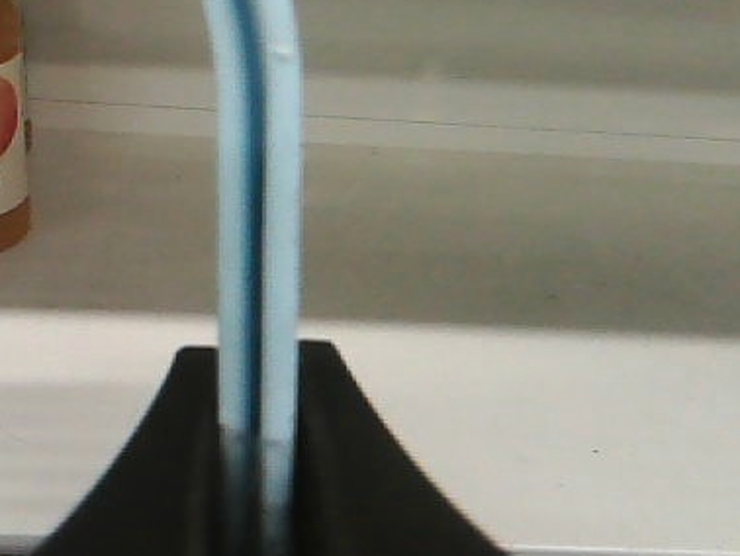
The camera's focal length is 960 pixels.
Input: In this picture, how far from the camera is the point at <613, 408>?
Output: 44.5 cm.
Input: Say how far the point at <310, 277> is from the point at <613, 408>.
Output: 15.1 cm.
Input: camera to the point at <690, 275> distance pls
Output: 55.1 cm.
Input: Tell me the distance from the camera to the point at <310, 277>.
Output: 48.9 cm.
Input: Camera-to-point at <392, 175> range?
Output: 59.0 cm.
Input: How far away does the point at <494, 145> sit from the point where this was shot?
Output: 63.9 cm.
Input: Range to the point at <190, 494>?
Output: 8.3 cm.
